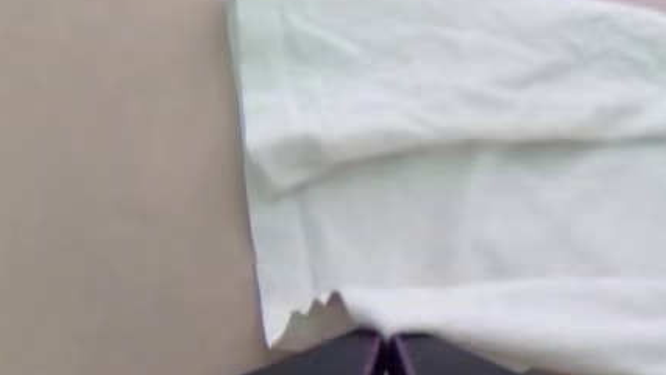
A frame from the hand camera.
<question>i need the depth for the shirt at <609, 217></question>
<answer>26.0 centimeters</answer>
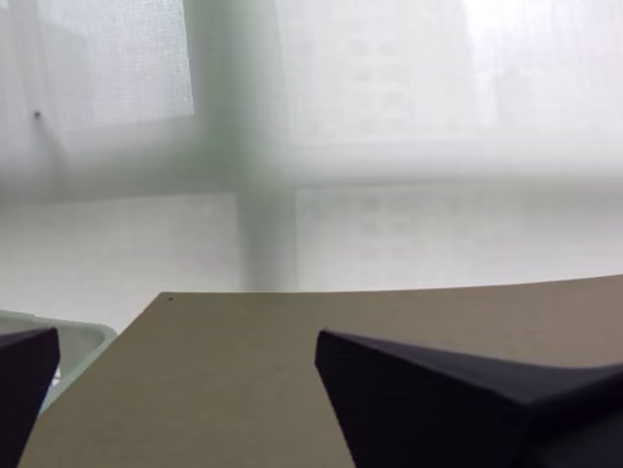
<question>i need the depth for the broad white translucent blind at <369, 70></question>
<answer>58.1 centimeters</answer>
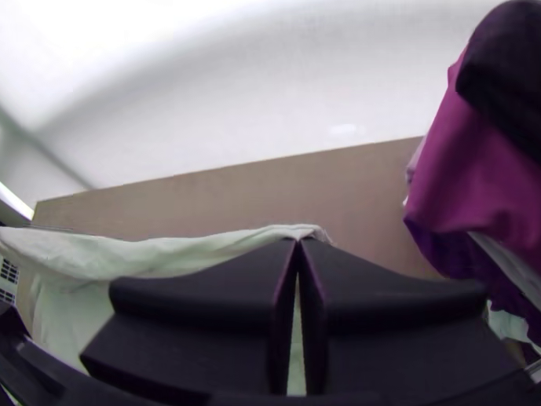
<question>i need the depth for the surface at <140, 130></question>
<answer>41.8 centimeters</answer>
